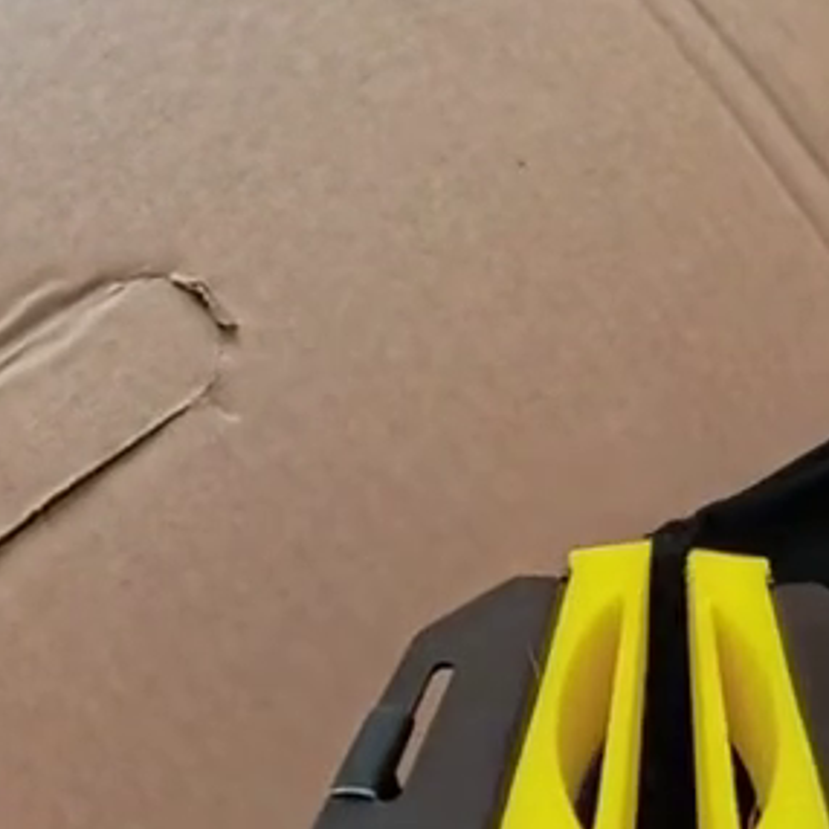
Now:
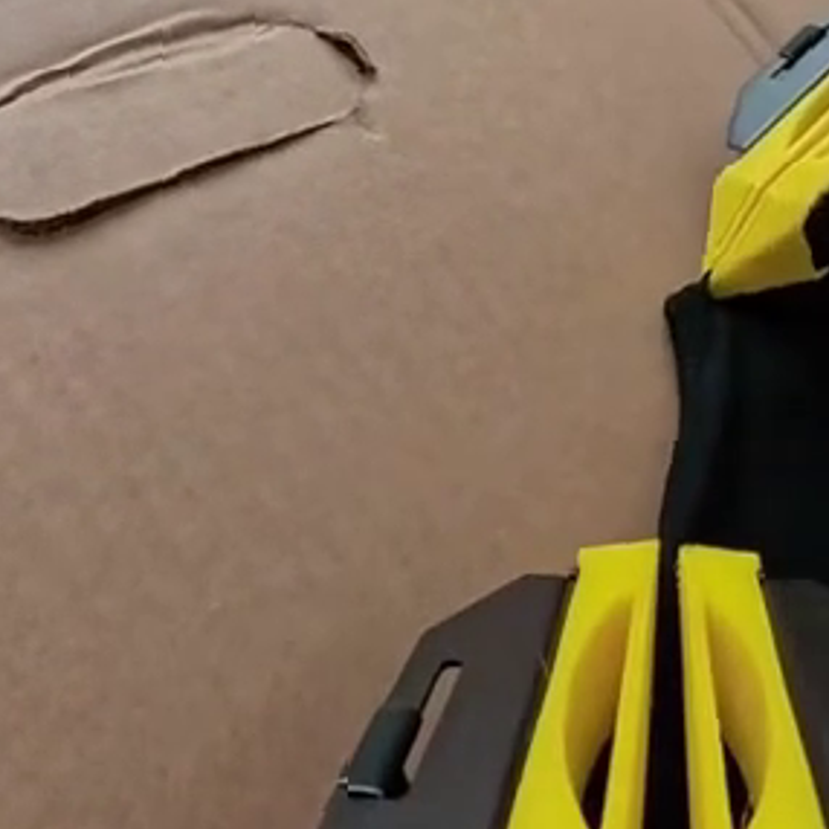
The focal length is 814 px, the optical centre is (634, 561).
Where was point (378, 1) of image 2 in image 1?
[244, 216]
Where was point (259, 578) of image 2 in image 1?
out of view
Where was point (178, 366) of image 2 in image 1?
[53, 724]
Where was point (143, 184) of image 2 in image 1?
[3, 531]
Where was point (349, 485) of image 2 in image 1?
[211, 824]
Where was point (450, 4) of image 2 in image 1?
[335, 192]
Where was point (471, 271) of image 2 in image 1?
[335, 569]
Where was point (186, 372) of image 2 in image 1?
[61, 728]
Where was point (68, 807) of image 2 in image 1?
out of view
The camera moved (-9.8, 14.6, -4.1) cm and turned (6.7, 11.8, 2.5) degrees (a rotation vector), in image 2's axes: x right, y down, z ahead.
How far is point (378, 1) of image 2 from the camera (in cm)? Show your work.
Match in image 1: (244, 216)
Lens distortion: too large to triangulate
Depth by eye ~ 29.0 cm
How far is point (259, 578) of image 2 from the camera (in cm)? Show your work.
Match in image 1: out of view, so can't triangulate
Depth by eye ~ 21.9 cm
